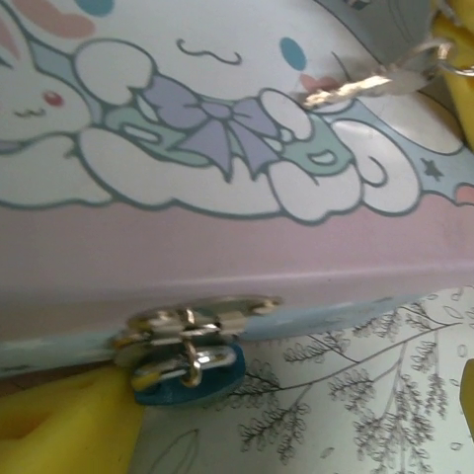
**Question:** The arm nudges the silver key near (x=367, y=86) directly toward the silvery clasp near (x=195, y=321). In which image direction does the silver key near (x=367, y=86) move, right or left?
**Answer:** Left

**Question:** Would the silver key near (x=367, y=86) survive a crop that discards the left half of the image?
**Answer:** Yes

